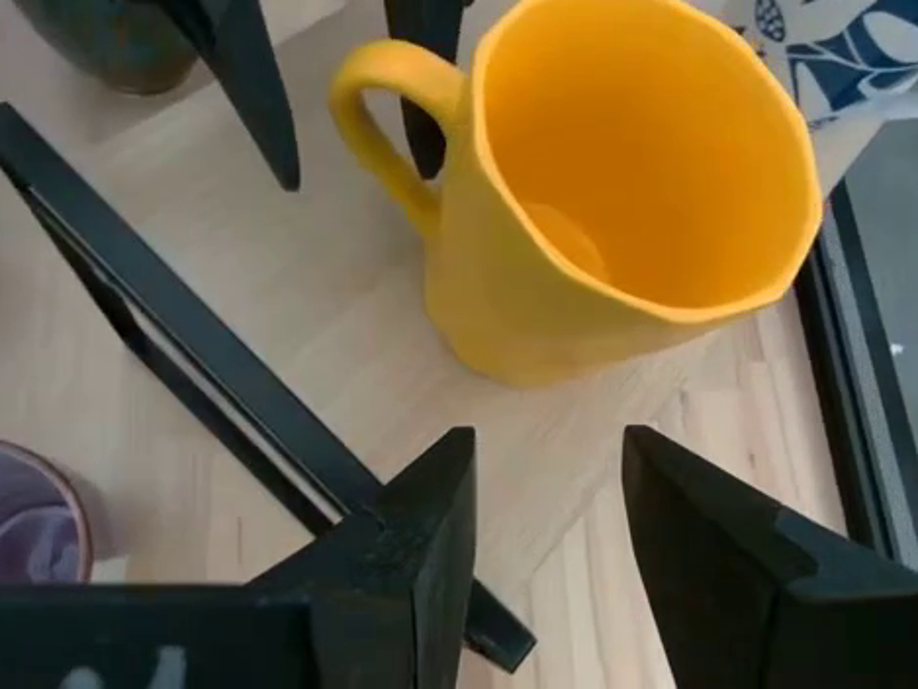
A helper must lay a rope straight from the camera to one object. Which requires the shortest rope, the white mug seen at (846, 40) or the handle seen at (394, 65)? the handle
In standard pixel coordinates, does the white mug seen at (846, 40) have a smaller x-coordinate than the handle seen at (394, 65)? no
If columns are counted from the image's right edge, is the white mug seen at (846, 40)'s column number minus the handle seen at (394, 65)'s negative or positive? negative
